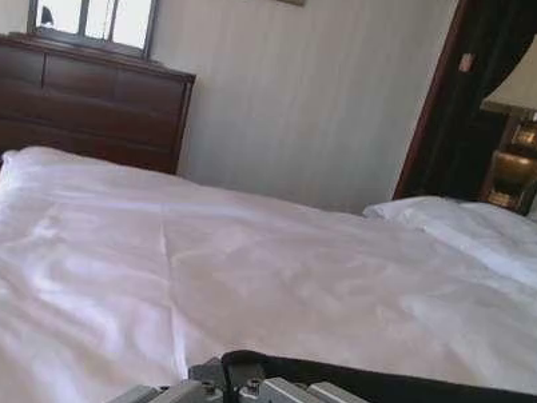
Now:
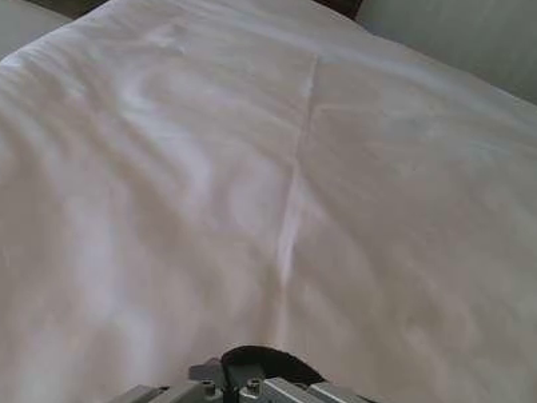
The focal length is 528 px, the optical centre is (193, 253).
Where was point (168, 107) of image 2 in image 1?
[72, 284]
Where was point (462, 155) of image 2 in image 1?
[279, 266]
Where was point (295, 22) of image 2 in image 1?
[138, 191]
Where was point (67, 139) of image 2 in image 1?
[13, 325]
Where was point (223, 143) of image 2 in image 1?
[119, 301]
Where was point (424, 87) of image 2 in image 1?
[243, 221]
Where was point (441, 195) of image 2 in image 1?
[270, 299]
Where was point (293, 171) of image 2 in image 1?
[171, 309]
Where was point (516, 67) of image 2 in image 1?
[313, 174]
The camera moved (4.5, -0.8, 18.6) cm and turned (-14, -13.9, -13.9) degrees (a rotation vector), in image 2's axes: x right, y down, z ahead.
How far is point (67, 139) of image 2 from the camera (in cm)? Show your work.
Match in image 1: (13, 325)
Lens distortion: small
Without the rotation = (13, 325) rotated by (14, 13.9, 13.9) degrees = (150, 167)
Shift in x = 150 - 67 = 83 px
Pixels from centre = 150 - 193 = -43 px
Depth = (focal length * move right - pixels from centre * move ahead) / shift = (528 * 4.5 - (-43) * 18.6) / 83 = (2376 - (-799.8)) / 83 = 3175.8 / 83 = 38.3 cm
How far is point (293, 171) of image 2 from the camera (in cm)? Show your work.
Match in image 1: (171, 309)
Lens distortion: small
Without the rotation = (171, 309) rotated by (14, 13.9, 13.9) degrees = (303, 189)
Shift in y = 189 - 171 = 18 px
Pixels from centre = 189 - 253 = -64 px
Depth = (focal length * move down - pixels from centre * move ahead) / shift = (528 * (-0.8) - (-64) * 18.6) / 18 = (-422.4 - (-1190.4)) / 18 = 768 / 18 = 42.7 cm
